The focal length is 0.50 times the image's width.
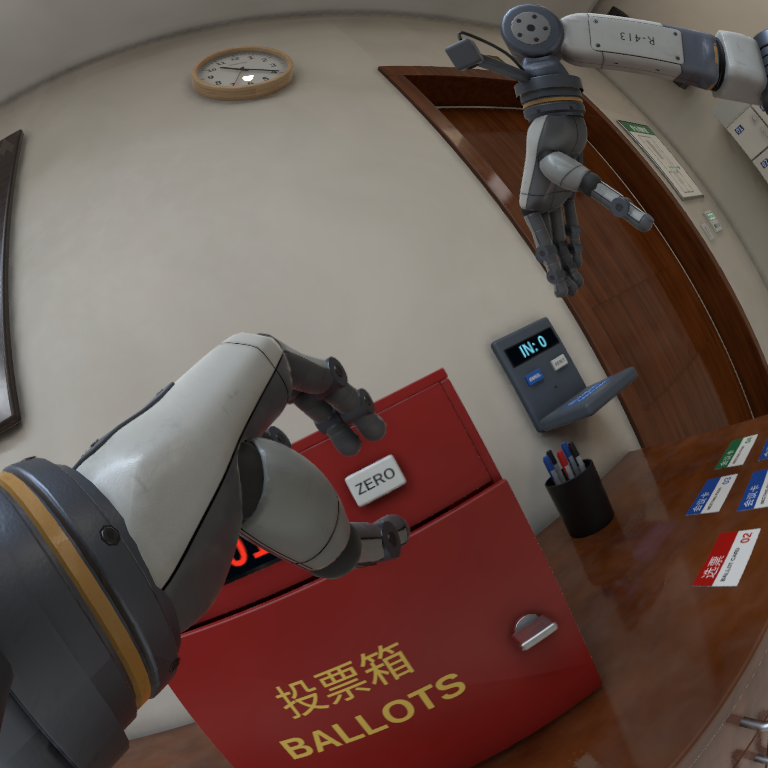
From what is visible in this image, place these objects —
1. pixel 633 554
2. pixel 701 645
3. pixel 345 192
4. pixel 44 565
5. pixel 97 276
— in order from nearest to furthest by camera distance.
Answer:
1. pixel 44 565
2. pixel 701 645
3. pixel 633 554
4. pixel 97 276
5. pixel 345 192

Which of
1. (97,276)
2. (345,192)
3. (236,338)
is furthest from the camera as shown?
(345,192)

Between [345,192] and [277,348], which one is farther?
[345,192]

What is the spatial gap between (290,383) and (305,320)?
552 mm

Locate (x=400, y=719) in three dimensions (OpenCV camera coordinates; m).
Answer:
(0.012, 0.242, 0.206)

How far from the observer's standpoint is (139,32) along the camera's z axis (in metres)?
0.776

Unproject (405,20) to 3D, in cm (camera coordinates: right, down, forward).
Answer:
(9.6, -162.3, 118.8)

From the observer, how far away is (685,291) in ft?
4.073

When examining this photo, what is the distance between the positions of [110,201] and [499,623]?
0.976 metres

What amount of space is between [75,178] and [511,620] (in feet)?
3.727

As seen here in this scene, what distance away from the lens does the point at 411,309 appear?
717mm

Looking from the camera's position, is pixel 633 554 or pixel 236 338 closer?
pixel 236 338

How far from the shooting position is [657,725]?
145 millimetres

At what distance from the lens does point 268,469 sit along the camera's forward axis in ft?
0.308

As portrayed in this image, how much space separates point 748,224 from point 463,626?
2448 millimetres

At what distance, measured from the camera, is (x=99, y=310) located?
0.572 m

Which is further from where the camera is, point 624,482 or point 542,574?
point 624,482

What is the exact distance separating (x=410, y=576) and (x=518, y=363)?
0.564 m

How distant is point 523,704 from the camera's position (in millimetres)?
213

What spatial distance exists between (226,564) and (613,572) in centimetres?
47.8

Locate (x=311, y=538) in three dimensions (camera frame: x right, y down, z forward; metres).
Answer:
(-0.020, 0.044, 0.102)

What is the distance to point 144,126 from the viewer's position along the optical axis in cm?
71.3

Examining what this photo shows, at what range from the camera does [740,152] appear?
1.153 meters
